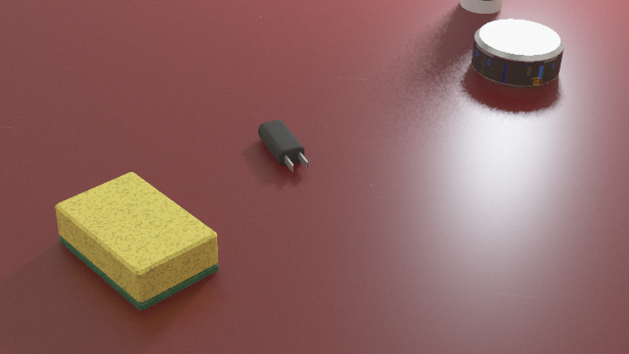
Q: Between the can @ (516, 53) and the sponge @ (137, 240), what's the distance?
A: approx. 16.7 inches
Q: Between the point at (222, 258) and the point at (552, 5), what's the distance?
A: approx. 22.1 inches
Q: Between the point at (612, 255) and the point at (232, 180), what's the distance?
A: approx. 11.8 inches
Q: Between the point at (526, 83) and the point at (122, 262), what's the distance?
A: approx. 17.7 inches
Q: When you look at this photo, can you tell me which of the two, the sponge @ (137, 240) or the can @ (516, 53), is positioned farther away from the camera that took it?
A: the can
